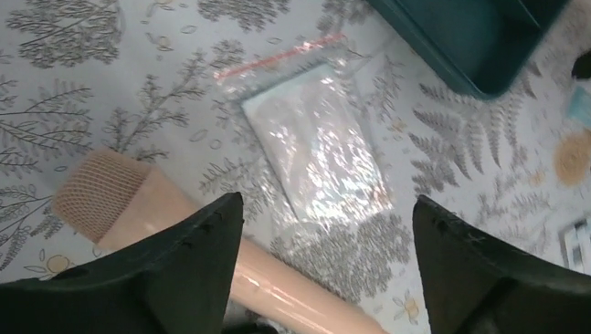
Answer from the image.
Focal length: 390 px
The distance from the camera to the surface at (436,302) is 11.2 centimetres.
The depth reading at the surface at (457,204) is 30.4 centimetres.
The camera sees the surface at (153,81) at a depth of 23.5 centimetres.
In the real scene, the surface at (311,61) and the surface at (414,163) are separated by 10.8 centimetres, point to point.
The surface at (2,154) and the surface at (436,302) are 22.9 centimetres apart.
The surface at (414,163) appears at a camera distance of 28.8 centimetres.
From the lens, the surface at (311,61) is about 25.7 centimetres away.
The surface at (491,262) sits 7.8 centimetres from the camera.
